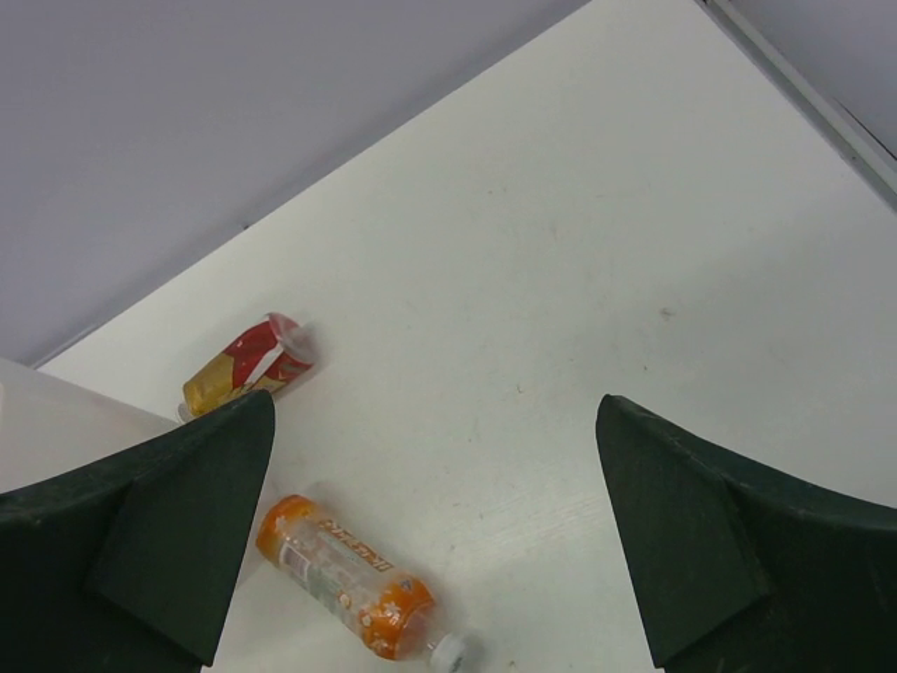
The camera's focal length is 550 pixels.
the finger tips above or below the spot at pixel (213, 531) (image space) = above
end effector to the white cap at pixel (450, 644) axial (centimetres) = 1.1
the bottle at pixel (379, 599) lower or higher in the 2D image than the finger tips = lower
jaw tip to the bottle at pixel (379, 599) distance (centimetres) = 35.0
